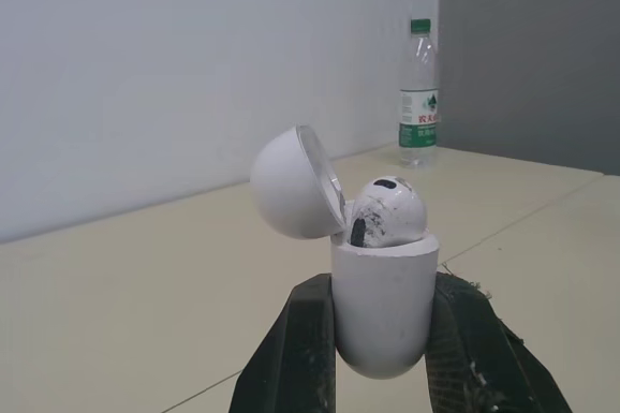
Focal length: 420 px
The actual distance between the lid and the earbud case is close to 2.7 centimetres.
To fit around the lid, the fingers should spread 1.5 centimetres.
